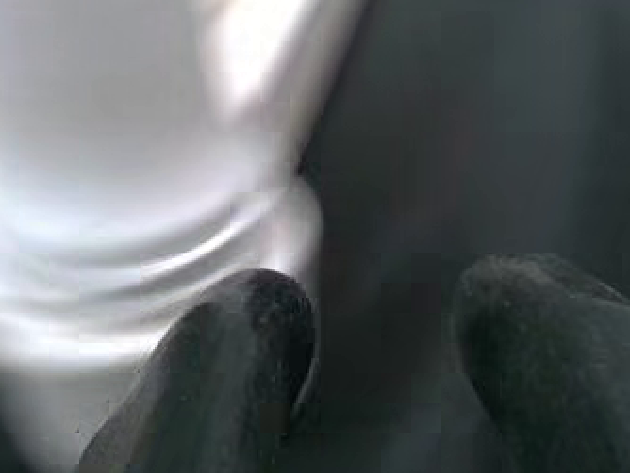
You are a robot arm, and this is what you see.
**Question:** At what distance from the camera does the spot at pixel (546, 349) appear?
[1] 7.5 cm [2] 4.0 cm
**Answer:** [1] 7.5 cm

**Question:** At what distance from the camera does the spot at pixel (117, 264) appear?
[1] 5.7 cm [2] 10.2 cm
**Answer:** [2] 10.2 cm

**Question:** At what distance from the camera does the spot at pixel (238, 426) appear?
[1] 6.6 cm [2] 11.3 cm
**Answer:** [1] 6.6 cm

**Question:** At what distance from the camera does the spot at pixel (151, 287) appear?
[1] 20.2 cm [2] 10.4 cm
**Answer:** [2] 10.4 cm

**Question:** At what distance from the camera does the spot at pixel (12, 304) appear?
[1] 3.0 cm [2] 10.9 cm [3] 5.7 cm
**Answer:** [2] 10.9 cm

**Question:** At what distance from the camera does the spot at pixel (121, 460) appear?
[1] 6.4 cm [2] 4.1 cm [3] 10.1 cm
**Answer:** [1] 6.4 cm

